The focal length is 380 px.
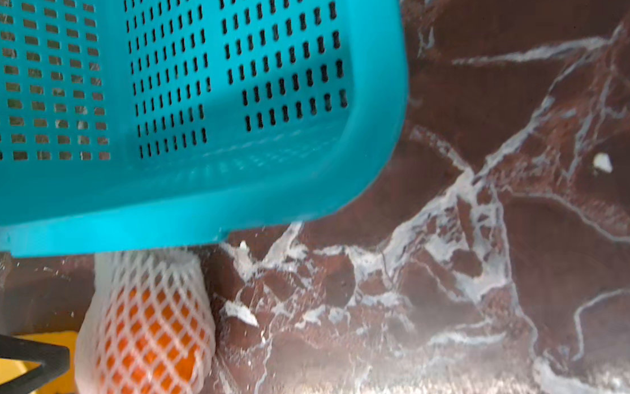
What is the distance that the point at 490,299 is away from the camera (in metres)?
0.192

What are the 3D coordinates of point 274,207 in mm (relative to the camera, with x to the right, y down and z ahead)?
(-13, 3, 114)

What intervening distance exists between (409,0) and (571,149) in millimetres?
98

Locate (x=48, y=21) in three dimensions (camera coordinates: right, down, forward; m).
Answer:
(-0.188, -0.115, 0.246)

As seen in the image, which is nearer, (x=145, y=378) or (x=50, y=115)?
(x=145, y=378)

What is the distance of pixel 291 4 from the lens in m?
0.220

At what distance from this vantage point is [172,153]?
0.262 metres

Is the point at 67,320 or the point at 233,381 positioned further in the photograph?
the point at 67,320

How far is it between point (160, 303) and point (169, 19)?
180 millimetres

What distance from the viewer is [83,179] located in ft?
0.828

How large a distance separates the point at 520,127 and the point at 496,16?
49 millimetres

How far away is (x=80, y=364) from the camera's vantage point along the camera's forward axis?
0.734 ft

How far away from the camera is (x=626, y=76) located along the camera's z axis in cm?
17.0

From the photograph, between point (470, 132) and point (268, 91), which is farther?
point (268, 91)

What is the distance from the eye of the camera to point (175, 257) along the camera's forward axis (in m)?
0.239

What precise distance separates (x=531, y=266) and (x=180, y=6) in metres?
0.253

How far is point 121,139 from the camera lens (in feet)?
0.909
